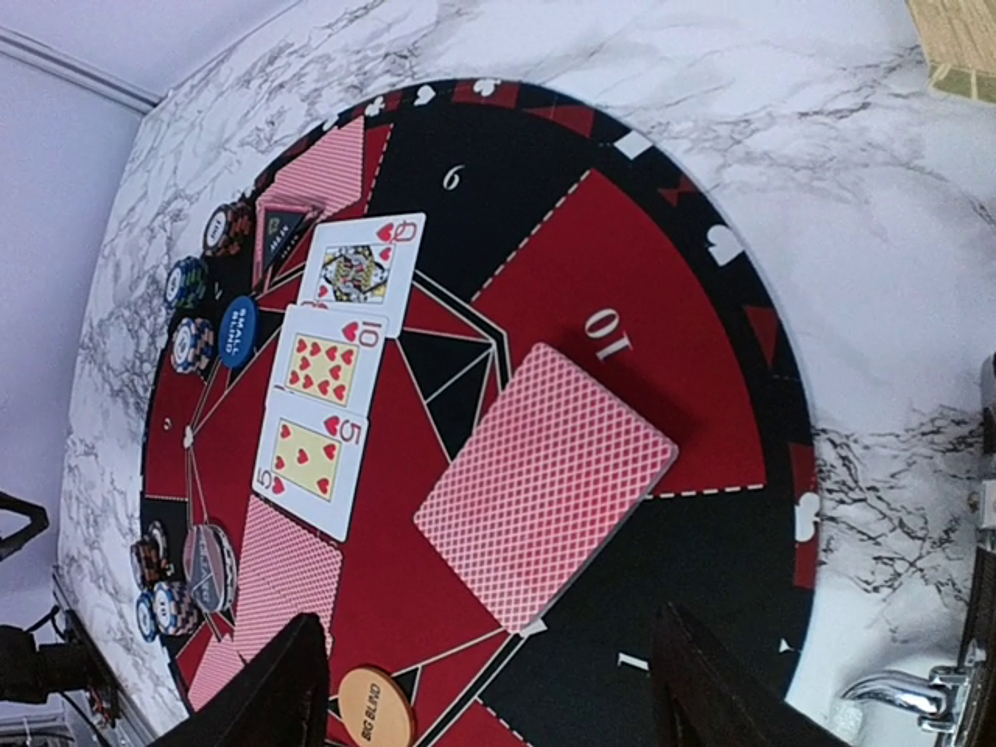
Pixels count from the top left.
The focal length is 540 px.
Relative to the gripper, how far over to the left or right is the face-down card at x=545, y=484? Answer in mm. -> Right: 20 millimetres.
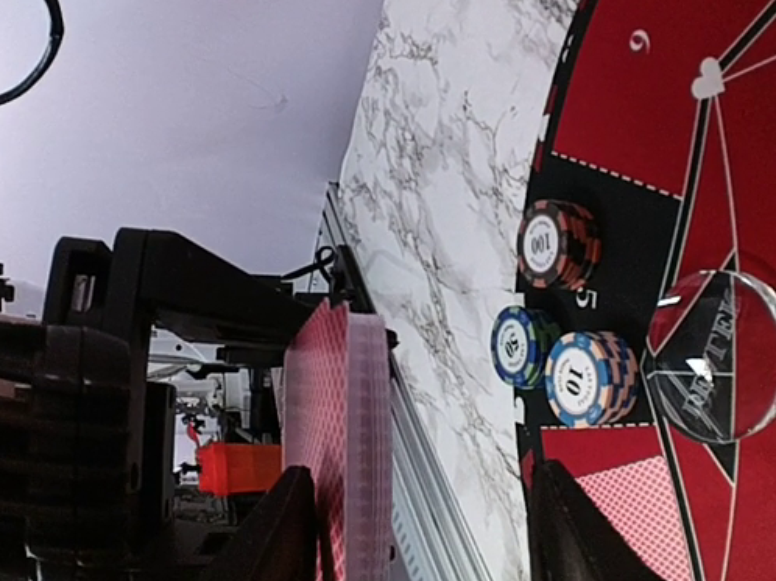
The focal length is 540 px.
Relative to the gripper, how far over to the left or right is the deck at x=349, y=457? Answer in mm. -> Left: 15 millimetres.
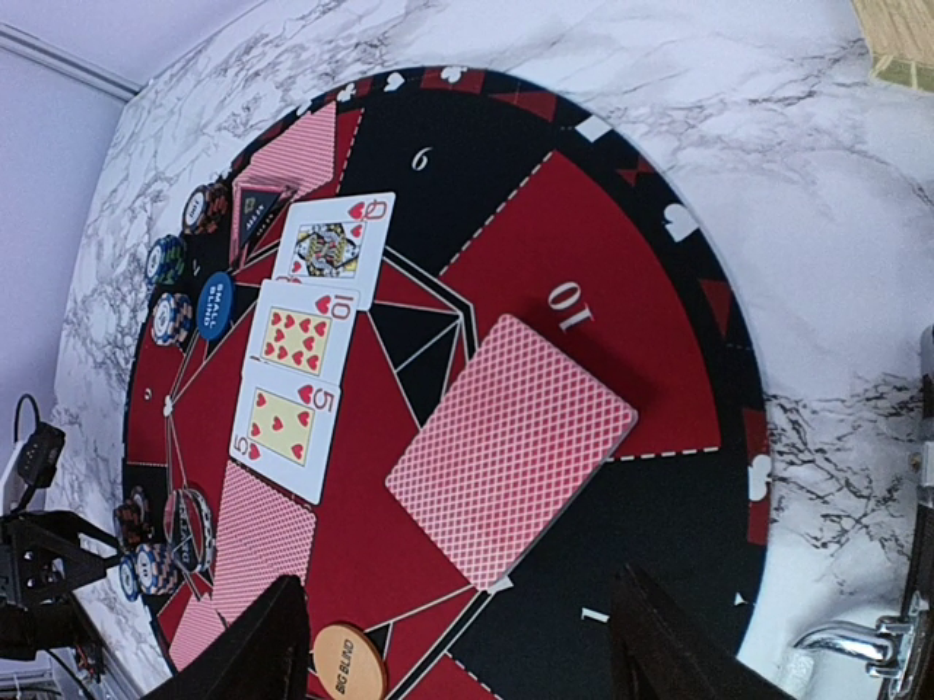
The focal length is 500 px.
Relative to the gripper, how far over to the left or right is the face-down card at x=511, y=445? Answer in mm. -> Right: 20 millimetres.
